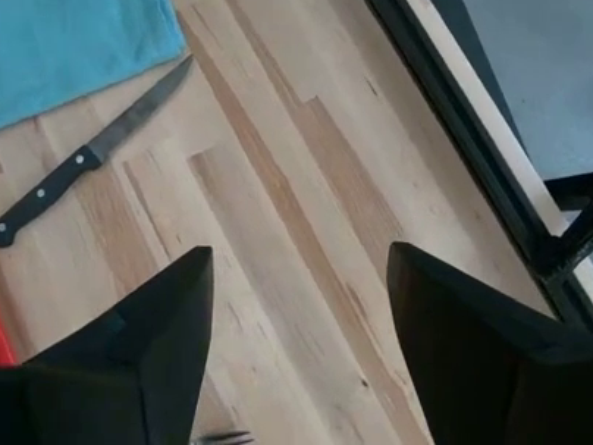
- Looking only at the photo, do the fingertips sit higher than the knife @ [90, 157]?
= no
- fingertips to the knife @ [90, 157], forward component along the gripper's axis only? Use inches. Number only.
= 10
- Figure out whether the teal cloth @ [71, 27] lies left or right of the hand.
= left
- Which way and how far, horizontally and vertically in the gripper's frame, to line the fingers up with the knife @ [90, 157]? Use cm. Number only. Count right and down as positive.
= -14, 6
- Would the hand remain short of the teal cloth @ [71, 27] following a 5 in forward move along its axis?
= yes
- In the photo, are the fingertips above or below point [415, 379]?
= above
